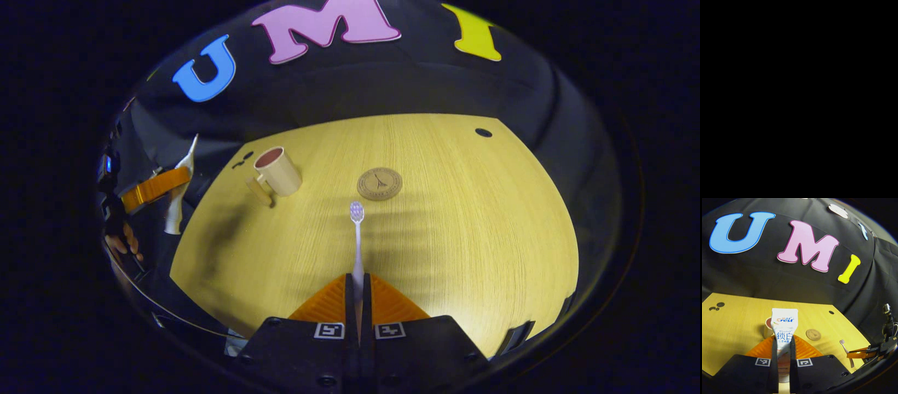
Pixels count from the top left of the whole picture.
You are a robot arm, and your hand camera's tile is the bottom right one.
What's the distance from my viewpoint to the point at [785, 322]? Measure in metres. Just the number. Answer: 0.130
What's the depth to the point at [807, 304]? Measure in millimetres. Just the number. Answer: 701
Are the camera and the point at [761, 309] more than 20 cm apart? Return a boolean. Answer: True
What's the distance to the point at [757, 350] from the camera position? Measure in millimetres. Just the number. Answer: 78
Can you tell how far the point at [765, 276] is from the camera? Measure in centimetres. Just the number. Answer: 44.8
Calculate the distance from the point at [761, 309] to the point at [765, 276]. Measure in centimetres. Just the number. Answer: 21.9
